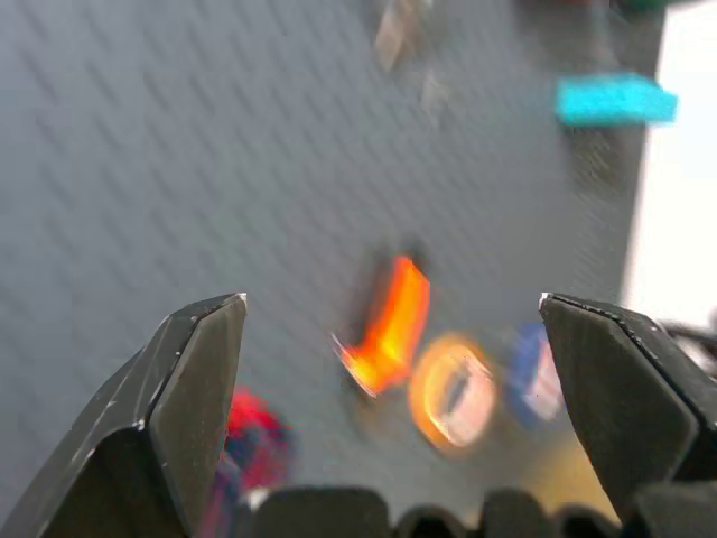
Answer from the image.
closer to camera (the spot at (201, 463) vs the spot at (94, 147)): the spot at (201, 463)
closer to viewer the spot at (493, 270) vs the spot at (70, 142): the spot at (70, 142)
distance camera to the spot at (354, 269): 32.8cm
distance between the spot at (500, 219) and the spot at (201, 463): 40.5cm
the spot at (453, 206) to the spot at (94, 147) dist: 27.3cm
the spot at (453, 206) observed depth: 38.7cm
